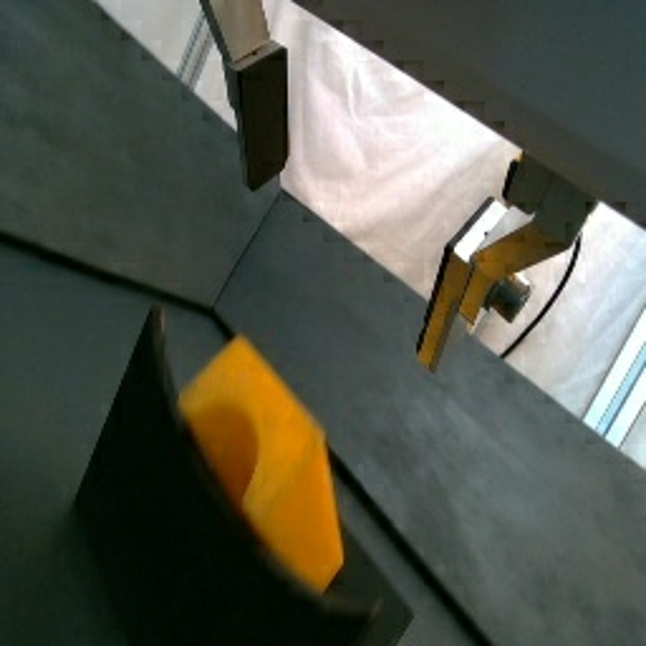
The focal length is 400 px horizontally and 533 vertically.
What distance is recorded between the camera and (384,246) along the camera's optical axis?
23.26 inches

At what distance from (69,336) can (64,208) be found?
11.9cm

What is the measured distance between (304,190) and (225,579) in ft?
1.972

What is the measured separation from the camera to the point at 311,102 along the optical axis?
0.708 metres

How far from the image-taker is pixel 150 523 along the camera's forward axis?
0.145 meters

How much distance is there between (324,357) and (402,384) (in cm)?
8.4

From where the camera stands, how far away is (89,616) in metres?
0.139

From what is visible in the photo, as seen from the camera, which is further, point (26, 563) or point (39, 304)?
point (39, 304)

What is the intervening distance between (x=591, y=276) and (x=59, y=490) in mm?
549

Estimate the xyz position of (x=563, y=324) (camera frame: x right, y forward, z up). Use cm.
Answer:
(30.6, 48.3, 0.1)

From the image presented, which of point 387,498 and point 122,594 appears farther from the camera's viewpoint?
point 387,498

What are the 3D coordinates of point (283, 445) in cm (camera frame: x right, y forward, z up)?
(-1.0, 12.5, -2.8)

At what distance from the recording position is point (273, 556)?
12.0 cm

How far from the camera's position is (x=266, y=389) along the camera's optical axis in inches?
5.36

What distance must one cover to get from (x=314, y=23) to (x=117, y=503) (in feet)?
2.454

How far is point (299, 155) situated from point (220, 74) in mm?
332

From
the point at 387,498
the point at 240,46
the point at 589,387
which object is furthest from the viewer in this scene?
the point at 589,387

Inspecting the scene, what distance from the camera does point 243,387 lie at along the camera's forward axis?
0.451 feet

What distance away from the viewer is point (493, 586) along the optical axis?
0.295 m

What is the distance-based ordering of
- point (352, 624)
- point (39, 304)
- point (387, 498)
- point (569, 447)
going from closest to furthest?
point (352, 624), point (39, 304), point (387, 498), point (569, 447)

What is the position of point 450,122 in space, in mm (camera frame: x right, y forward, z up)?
(199, 579, 225)

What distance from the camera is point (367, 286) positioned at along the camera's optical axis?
1.594 feet
